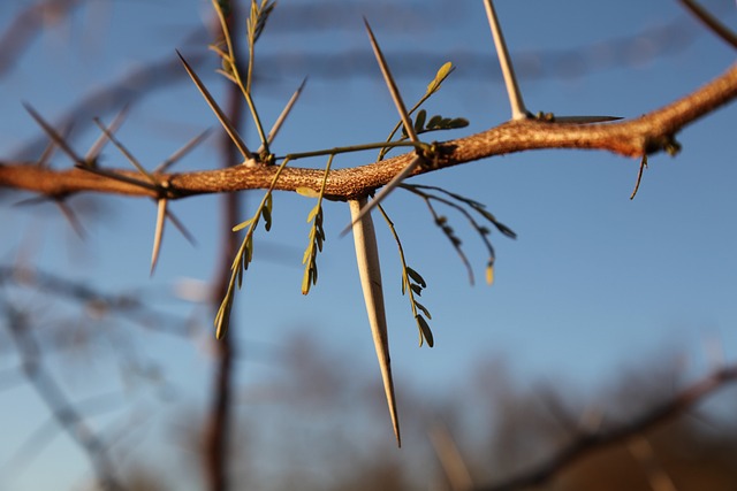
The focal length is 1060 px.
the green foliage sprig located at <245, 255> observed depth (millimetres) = 215
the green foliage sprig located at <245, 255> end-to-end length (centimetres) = 3.8
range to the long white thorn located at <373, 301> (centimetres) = 19.8
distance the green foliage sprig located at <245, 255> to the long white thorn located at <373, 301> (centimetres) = 3.2
